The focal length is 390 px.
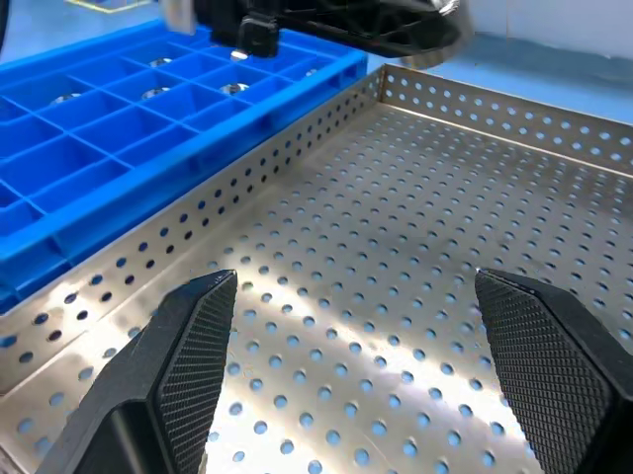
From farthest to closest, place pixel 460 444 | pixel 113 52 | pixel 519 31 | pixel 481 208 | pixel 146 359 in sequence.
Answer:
pixel 519 31, pixel 113 52, pixel 481 208, pixel 460 444, pixel 146 359

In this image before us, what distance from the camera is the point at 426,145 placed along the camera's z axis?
1.267 feet

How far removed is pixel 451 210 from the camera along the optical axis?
0.314 m

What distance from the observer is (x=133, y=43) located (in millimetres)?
446

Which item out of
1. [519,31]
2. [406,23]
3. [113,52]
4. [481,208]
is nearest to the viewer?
[406,23]

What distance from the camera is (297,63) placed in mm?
433

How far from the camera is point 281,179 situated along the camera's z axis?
34.4 centimetres

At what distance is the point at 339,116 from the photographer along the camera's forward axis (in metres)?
0.394

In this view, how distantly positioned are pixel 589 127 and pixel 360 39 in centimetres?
31.0

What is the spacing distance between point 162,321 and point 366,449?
0.500 ft

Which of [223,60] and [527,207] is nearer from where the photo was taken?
[527,207]

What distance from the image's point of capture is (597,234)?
295 mm

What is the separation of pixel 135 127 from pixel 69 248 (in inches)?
6.90

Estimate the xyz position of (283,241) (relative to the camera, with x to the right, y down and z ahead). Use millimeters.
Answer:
(-21, 4, 287)

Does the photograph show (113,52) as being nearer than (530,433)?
No

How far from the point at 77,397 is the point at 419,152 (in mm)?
331

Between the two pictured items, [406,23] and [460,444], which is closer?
[406,23]

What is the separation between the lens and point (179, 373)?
0.214 feet

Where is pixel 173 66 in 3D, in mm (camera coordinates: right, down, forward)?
(-153, -188, 432)

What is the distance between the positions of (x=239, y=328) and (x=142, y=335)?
16.8 cm

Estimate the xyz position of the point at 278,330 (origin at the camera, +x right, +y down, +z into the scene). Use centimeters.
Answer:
(-1.9, 5.6, 23.1)

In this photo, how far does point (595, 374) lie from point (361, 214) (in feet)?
0.823

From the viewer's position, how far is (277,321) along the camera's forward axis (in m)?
0.235
